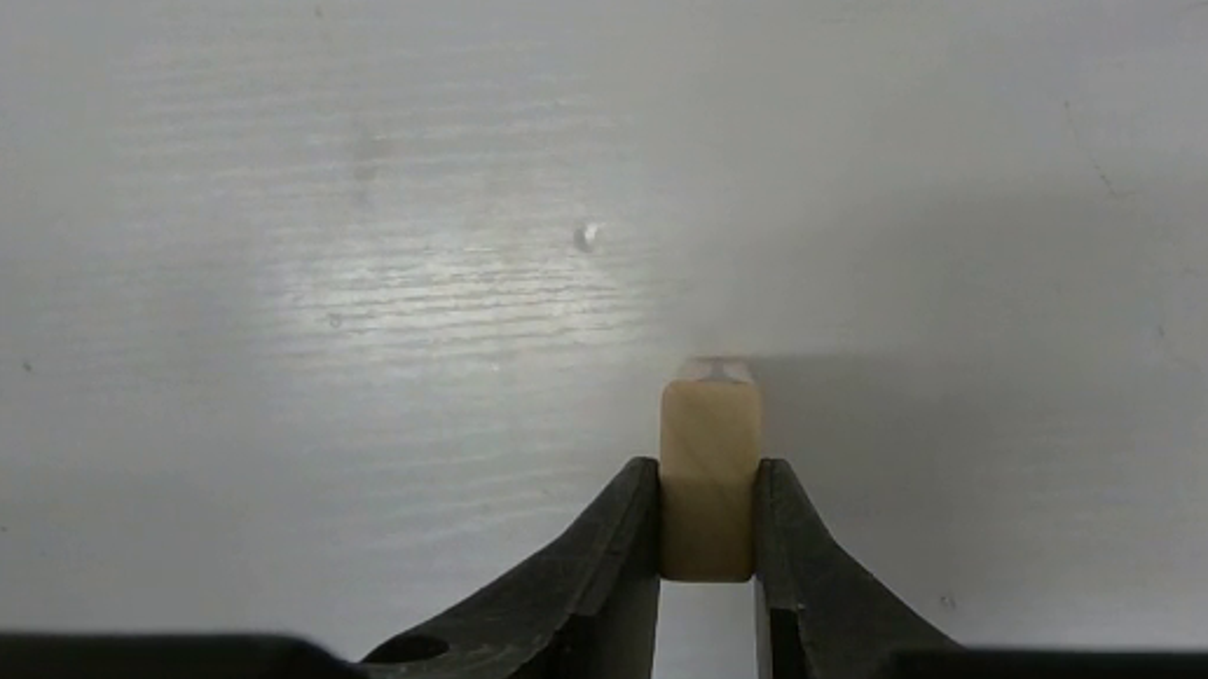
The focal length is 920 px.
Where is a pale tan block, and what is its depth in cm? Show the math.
Location: (705, 439)
Opposite edges: (658, 470), (756, 474)
Size in pixels = √((756 - 658)² + (474 - 470)²) = 98 px
Physical size ≈ 1.4 cm
Distance = focal length × physical size / size in pixels = 920 × 1.4 / 98 = 13.1 cm
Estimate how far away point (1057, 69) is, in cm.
19.1
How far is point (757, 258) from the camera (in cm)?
19.1
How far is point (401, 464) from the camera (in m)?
0.190
